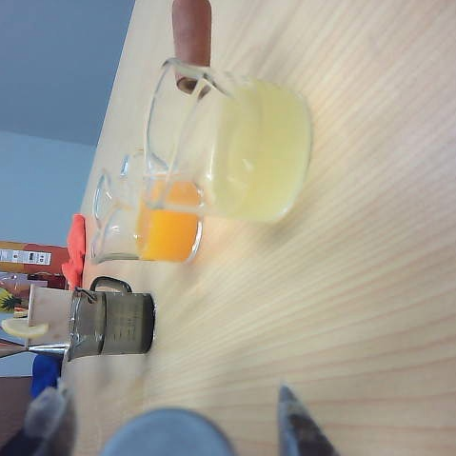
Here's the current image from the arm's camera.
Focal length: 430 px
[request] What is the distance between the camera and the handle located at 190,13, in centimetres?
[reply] 19.6
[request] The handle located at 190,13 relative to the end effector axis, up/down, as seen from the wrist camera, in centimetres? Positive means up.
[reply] 6.1
